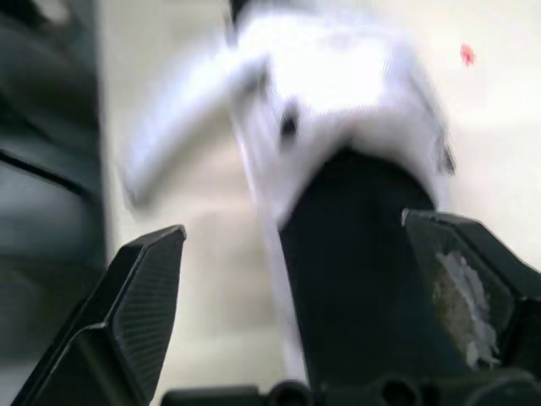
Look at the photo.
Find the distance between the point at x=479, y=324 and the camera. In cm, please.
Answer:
Looks like 6.7 centimetres.
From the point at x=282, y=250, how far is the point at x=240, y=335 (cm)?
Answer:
4.3 centimetres
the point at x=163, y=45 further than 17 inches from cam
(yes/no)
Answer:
no
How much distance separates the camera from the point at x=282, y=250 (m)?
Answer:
The depth is 0.161 metres.
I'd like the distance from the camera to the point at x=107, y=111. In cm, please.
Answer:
About 17.9 centimetres.
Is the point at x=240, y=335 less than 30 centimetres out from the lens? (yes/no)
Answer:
yes
